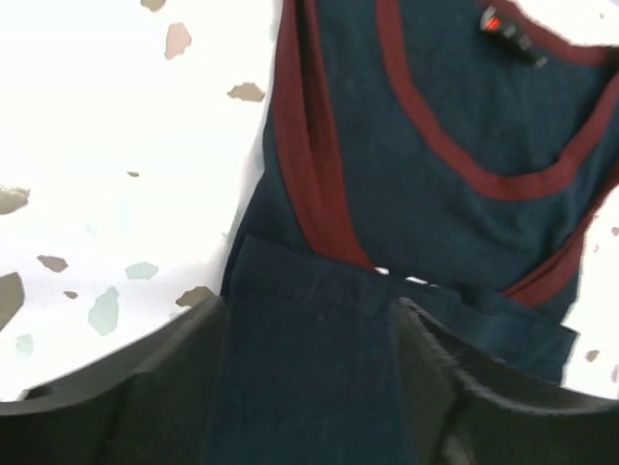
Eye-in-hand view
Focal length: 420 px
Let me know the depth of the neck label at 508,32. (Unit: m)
0.274

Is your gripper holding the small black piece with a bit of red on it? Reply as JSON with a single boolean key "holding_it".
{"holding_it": false}

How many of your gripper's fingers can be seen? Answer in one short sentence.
Two of my fingers can be seen.

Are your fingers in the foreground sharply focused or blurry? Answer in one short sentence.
They look blurry.

